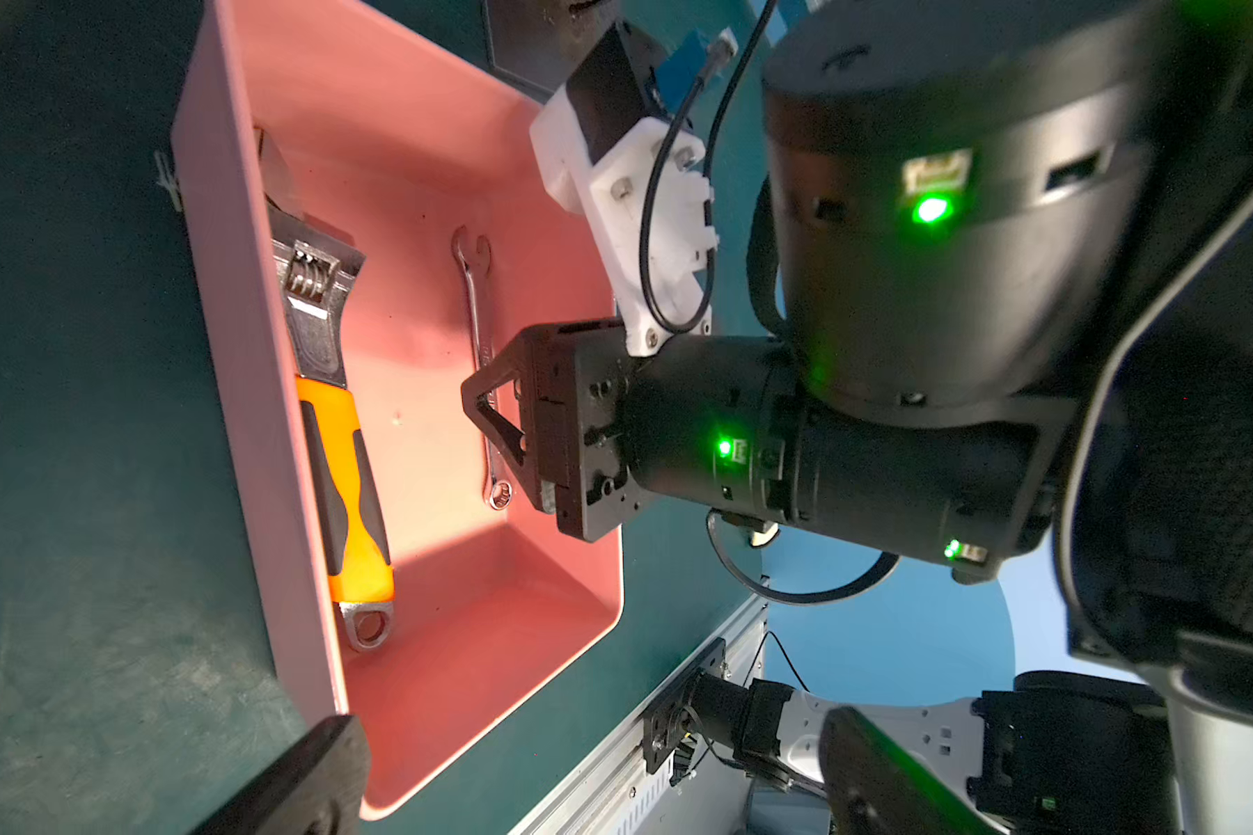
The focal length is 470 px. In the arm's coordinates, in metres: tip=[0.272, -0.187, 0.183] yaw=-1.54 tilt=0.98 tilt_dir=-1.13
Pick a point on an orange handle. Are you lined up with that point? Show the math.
Orange handle: pixel (340, 470)
Going straight down, the gripper lands at: (272, 532)
Error right in the picture ≈ 0.021 m
Error up in the picture ≈ 0.023 m
Picture right, in the arm's axes = (cos(yaw), sin(yaw)) = (cos(-1.54), sin(-1.54)) = (0.031, -1.000)
Picture up, in the arm's axes = (-sin(yaw), cos(yaw)) = (1.000, 0.031)
Move = error right * picture right + error up * picture up = 0.021 * (0.031, -1.000) + 0.023 * (1.000, 0.031) = (0.024, -0.020) m
Target = tip + move = (0.272, -0.187) + (0.024, -0.020) = (0.296, -0.207) m
Length of the move = sqrt(0.024^2 + (-0.020)^2) = 0.031 m
Lined up (within 0.02 m)? 0.031 >= 0.02, so no
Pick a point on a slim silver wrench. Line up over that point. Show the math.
Slim silver wrench: pixel (475, 323)
Going straight down, the gripper lands at: (272, 532)
Error right in the picture ≈ 0.103 m
Error up in the picture ≈ 0.086 m
Picture right, in the arm's axes = (cos(yaw), sin(yaw)) = (cos(-1.54), sin(-1.54)) = (0.031, -1.000)
Picture up, in the arm's axes = (-sin(yaw), cos(yaw)) = (1.000, 0.031)
Move = error right * picture right + error up * picture up = 0.103 * (0.031, -1.000) + 0.086 * (1.000, 0.031) = (0.089, -0.100) m
Target = tip + move = (0.272, -0.187) + (0.089, -0.100) = (0.361, -0.287) m
Length of the move = sqrt(0.089^2 + (-0.100)^2) = 0.134 m
Lined up before moving (within 0.02 m)? 0.134 >= 0.02, so no
